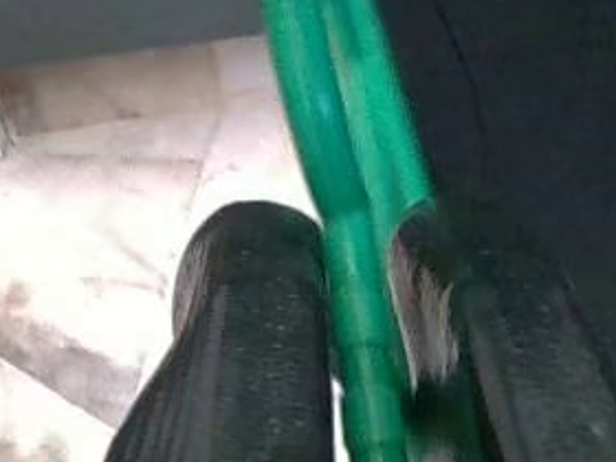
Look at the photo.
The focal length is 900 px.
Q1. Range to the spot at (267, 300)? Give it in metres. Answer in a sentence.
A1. The estimated depth of the spot at (267, 300) from the camera is 0.074 m.

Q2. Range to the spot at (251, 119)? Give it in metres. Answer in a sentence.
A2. The estimated depth of the spot at (251, 119) from the camera is 1.157 m.

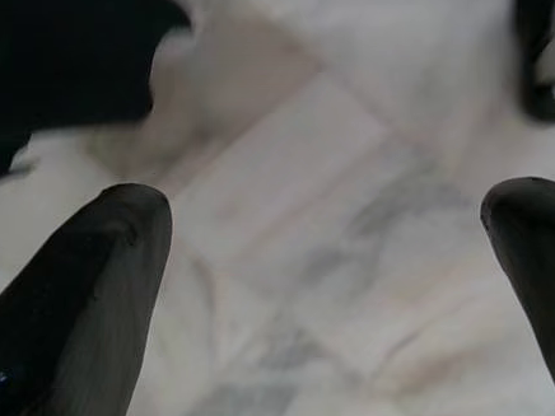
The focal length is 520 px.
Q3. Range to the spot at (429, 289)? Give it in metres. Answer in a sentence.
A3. The estimated depth of the spot at (429, 289) from the camera is 0.640 m.

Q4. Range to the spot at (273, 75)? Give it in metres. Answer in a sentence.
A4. The estimated depth of the spot at (273, 75) from the camera is 0.620 m.

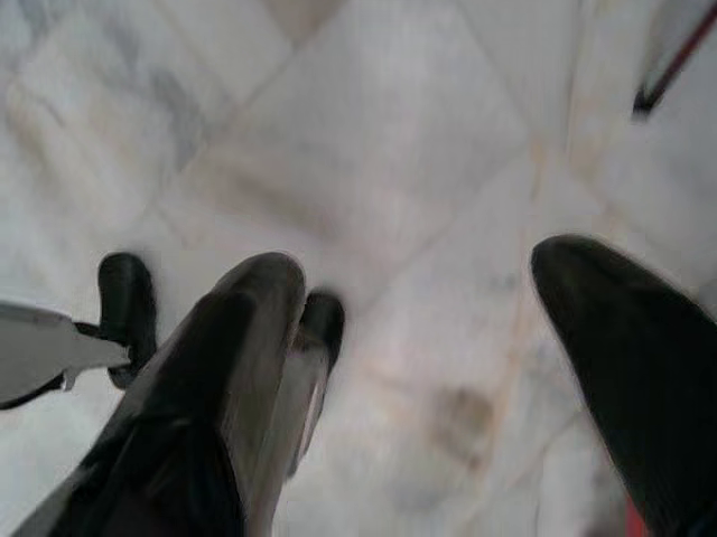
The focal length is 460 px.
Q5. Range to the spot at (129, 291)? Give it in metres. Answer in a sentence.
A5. The estimated depth of the spot at (129, 291) from the camera is 0.623 m.

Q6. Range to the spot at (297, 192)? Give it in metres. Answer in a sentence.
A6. The estimated depth of the spot at (297, 192) from the camera is 0.642 m.

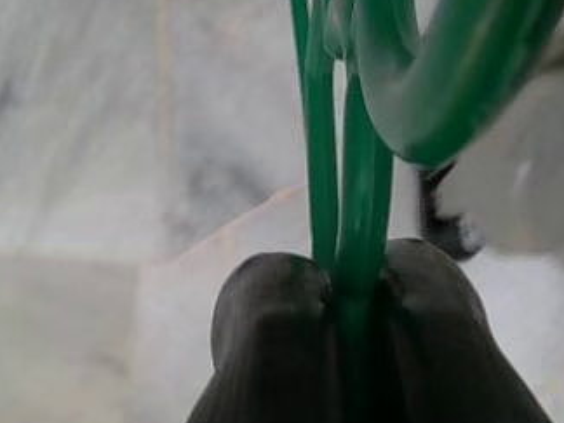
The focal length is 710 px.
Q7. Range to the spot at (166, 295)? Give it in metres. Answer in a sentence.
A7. The estimated depth of the spot at (166, 295) from the camera is 0.704 m.

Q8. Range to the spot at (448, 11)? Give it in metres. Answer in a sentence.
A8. The estimated depth of the spot at (448, 11) from the camera is 0.062 m.

